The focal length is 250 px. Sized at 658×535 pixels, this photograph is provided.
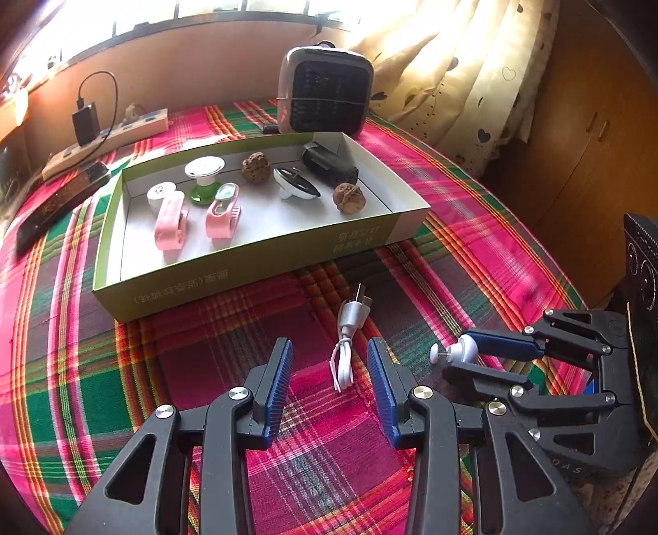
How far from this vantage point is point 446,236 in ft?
0.747

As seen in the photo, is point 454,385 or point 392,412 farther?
point 454,385

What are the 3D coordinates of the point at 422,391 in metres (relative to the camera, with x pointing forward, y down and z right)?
(0.077, 0.038, 0.032)

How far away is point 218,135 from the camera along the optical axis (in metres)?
0.287

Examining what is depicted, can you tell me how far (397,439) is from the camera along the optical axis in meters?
0.063

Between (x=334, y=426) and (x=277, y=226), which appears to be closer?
(x=334, y=426)

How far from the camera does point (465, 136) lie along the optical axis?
0.670m

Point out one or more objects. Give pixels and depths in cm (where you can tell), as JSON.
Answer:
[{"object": "dark cabinet", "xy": [596, 124]}, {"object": "green box", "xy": [247, 280], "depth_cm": 15.0}]

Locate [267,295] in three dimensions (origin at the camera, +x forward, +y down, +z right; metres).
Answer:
(0.154, 0.010, -0.038)

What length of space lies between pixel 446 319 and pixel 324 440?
11.8cm

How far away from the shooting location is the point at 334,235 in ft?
0.513

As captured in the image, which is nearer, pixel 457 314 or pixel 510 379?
pixel 510 379

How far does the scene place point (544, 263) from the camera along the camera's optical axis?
0.831ft

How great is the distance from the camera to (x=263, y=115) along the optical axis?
1.186 feet

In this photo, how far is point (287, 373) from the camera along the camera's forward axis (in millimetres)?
102

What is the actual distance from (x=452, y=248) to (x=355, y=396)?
0.550ft

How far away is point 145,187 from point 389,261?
23.3 cm

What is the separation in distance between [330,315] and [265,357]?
4.7cm
